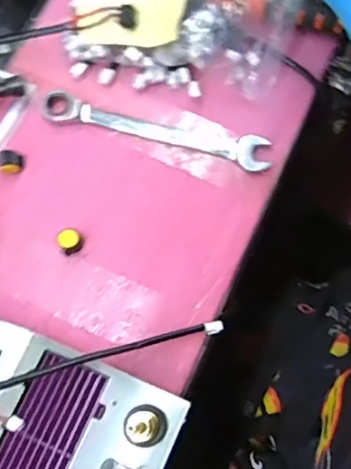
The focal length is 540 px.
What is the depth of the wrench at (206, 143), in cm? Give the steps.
Edge pixels: (41, 105), (271, 163)
Physical span parallel to the image plane ≈ 22.1 cm
Span in pixels = √((271 − 41)² + (163 − 105)²) = 237 px
Distance from the camera = focal length × physical span / span in pixels = 540 × 22.1 / 237 = 50.4 cm
